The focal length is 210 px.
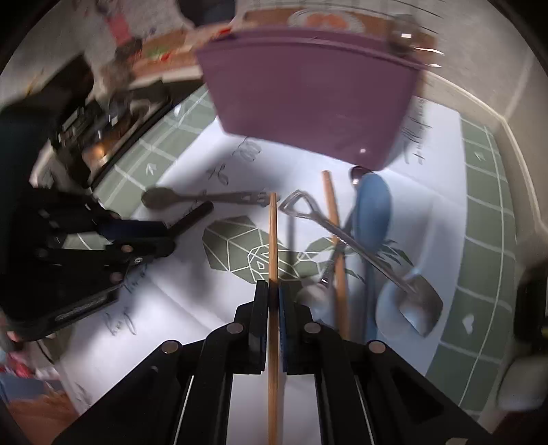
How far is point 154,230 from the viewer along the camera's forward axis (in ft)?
0.51

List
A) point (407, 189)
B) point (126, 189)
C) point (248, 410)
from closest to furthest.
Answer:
point (248, 410) < point (407, 189) < point (126, 189)

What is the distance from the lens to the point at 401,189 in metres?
0.16

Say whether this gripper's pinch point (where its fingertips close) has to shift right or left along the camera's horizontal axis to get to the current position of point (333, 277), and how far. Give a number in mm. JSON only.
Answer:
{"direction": "right", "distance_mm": 40}

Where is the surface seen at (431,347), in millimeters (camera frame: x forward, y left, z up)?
(104, -115, -84)

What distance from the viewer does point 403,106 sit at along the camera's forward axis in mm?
104

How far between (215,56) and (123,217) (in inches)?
7.08

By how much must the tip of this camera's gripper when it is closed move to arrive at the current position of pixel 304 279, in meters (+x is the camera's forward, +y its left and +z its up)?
(0.012, -0.020, 0.004)

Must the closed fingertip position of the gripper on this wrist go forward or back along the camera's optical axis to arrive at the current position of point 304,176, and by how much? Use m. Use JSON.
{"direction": "forward", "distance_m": 0.046}

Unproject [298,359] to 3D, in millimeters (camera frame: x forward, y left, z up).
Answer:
(67, -9, -47)

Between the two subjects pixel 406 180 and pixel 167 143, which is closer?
pixel 406 180

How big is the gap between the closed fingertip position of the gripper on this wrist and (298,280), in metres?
0.02

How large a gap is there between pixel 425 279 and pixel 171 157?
27.3 cm

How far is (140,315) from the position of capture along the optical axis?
0.14 metres

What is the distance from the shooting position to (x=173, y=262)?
0.16 m

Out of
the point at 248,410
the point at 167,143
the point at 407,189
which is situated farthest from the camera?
the point at 167,143

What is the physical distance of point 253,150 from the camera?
197 mm

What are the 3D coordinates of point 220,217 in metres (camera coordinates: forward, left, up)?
(0.170, 0.044, 0.012)

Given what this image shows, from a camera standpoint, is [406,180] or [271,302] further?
[406,180]

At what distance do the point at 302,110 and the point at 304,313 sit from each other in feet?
0.48

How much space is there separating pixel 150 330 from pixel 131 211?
0.12 m

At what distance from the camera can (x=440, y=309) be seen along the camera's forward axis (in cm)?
11.4

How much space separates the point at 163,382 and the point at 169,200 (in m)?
0.17

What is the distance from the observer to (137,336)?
0.13 meters

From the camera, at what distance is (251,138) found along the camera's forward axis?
20.4cm

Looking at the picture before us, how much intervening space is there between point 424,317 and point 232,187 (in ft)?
0.62

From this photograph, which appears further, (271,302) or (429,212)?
(429,212)
